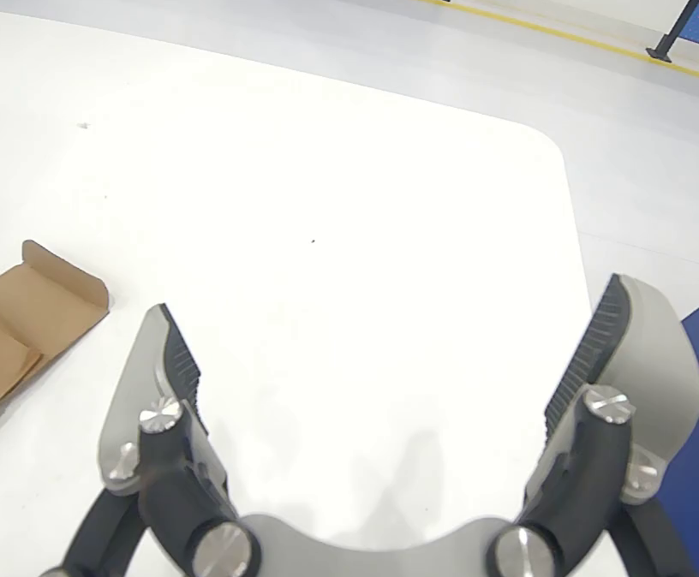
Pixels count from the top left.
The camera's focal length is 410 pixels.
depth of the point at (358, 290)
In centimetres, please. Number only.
31.1
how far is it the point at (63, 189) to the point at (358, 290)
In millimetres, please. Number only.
260
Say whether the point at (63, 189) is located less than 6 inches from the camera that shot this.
no
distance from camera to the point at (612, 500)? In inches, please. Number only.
2.6
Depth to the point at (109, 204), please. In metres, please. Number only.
0.336
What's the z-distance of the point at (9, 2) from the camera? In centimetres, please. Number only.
213.7
